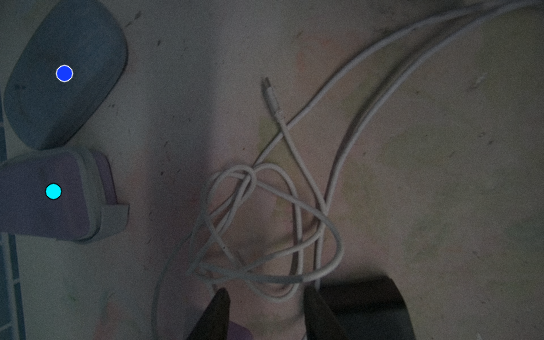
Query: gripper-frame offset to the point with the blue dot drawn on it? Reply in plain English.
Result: 6.5 inches left, 3.6 inches up and 4.5 inches forward to reach the point with the blue dot drawn on it.
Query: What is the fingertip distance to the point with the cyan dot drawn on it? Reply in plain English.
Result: About 7.3 inches.
